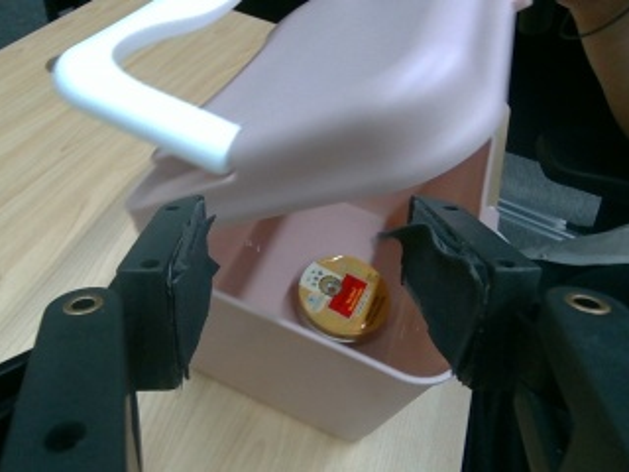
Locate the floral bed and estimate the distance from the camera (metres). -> I don't see the floral bed anywhere in the frame.
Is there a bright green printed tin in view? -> No.
